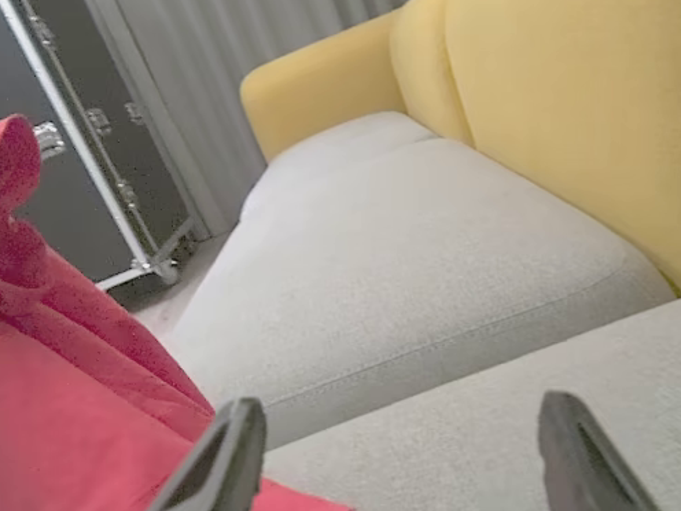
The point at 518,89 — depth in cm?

101.3 cm.

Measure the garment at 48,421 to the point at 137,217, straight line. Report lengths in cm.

261.8 cm.

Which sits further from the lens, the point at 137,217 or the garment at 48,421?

The point at 137,217.

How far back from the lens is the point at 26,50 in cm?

245.2 cm.

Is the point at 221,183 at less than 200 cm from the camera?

No.

